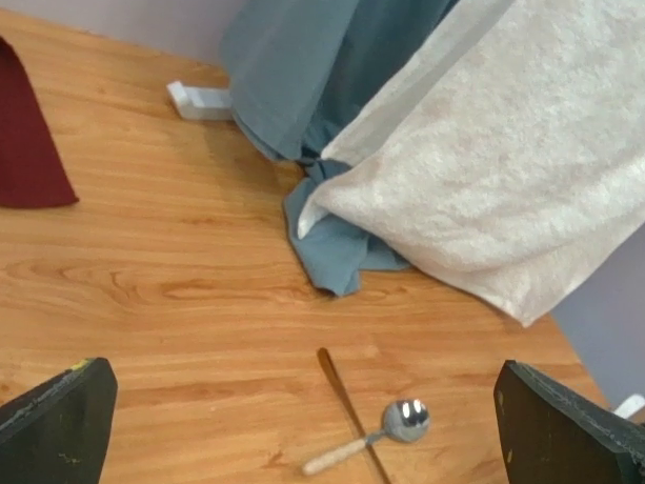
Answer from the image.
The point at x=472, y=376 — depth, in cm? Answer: Around 70.4 cm.
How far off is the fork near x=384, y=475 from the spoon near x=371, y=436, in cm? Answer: It comes to 3.3 cm.
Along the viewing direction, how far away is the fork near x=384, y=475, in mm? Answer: Around 546 mm.
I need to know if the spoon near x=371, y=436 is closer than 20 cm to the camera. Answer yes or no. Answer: no
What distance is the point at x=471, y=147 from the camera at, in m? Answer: It's 0.622 m away.
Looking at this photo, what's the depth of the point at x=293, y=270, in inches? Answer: Maybe 25.9 in.
